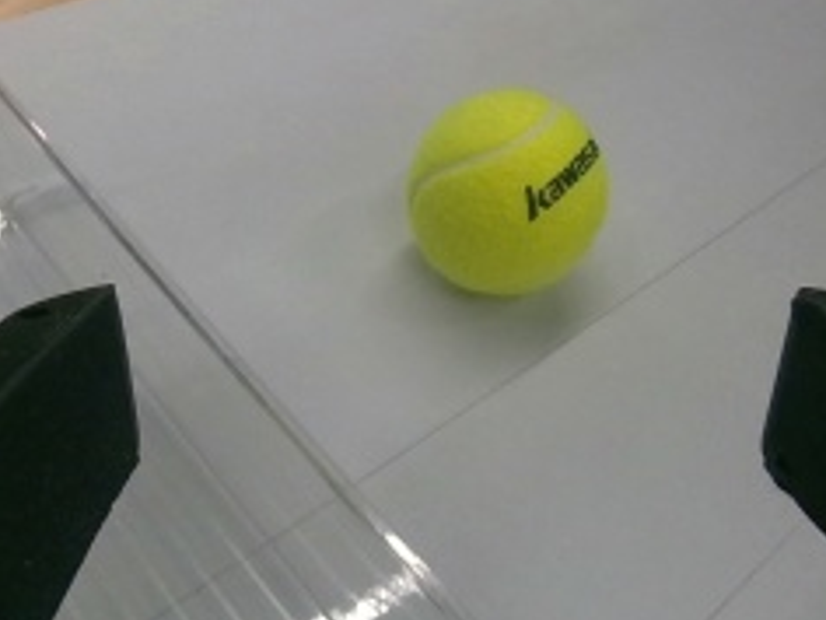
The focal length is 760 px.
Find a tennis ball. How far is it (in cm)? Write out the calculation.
Pixel: (509, 180)
Endpoints: (509, 89), (509, 292)
Span in pixels = 292 - 89 = 203 px
Physical span ~ 6.3 cm
Distance from the camera = focal length * physical span / span in pixels = 760 * 6.3 / 203 = 23.6 cm
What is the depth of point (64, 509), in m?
0.082
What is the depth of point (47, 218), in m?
0.279
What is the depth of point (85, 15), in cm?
36.7
